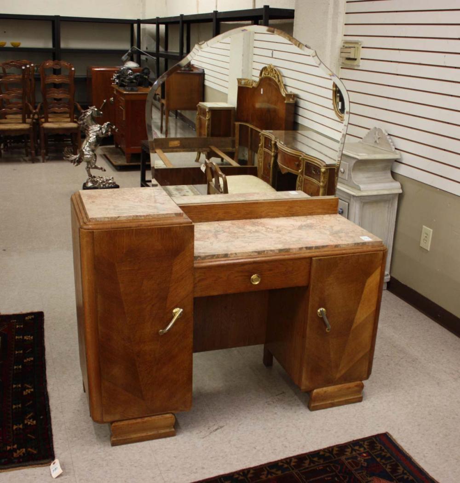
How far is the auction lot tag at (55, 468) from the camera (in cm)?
210.4
